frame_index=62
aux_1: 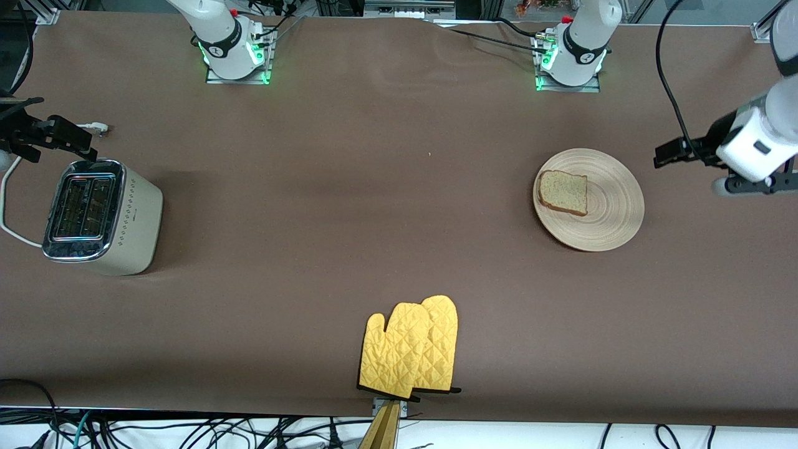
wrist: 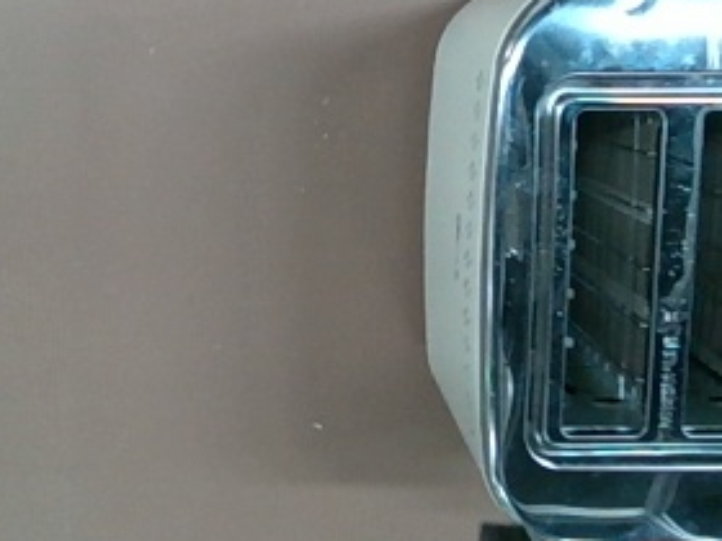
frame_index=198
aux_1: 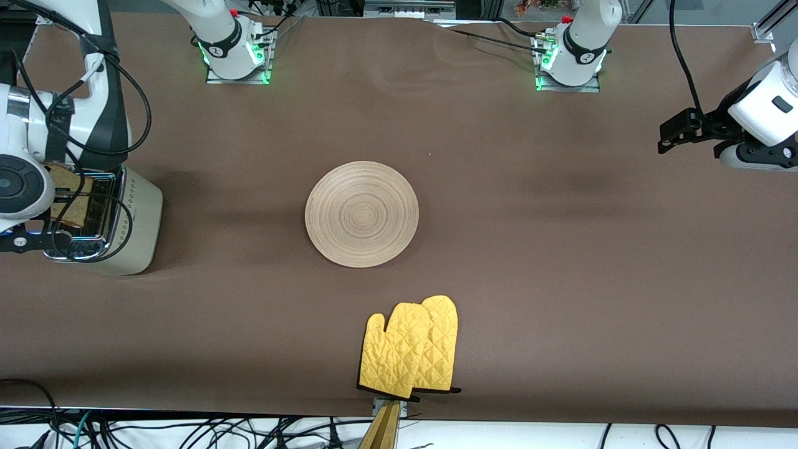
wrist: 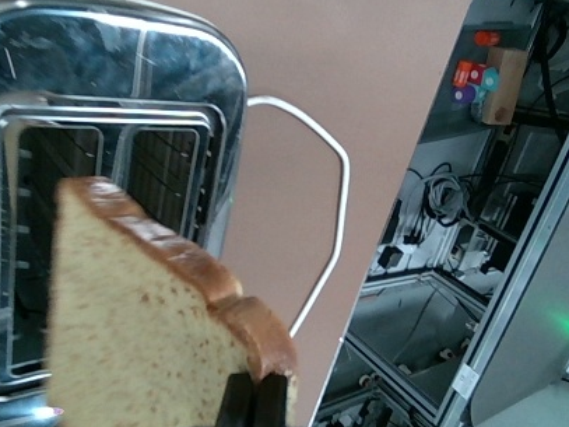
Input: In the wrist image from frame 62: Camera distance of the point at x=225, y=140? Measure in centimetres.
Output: 57.7
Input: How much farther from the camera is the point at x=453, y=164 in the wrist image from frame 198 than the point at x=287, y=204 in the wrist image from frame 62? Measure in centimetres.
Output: 143.0
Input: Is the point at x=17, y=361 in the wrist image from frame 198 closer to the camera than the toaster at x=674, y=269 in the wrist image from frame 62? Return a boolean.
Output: true
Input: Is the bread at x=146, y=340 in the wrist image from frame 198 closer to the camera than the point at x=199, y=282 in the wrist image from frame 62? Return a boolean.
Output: true
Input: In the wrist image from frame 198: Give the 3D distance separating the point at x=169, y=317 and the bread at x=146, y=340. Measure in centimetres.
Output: 1.7
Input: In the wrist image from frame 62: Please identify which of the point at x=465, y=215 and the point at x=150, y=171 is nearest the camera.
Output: point at x=465, y=215
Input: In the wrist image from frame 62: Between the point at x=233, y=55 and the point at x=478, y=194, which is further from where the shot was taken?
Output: point at x=233, y=55
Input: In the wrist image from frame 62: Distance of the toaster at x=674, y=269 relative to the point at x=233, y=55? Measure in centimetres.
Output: 27.2
